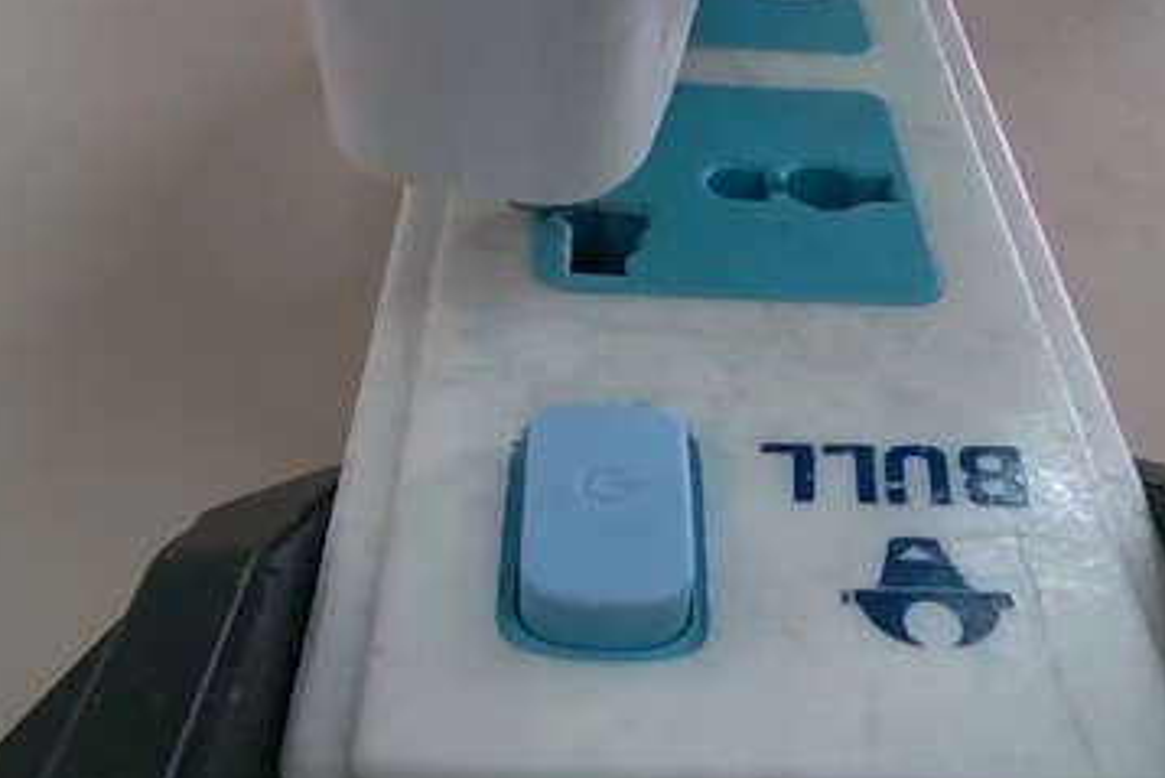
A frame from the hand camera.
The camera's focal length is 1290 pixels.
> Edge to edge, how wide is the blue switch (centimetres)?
About 1.2 centimetres across.
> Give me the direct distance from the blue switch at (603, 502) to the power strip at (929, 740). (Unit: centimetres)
About 2.5 centimetres.
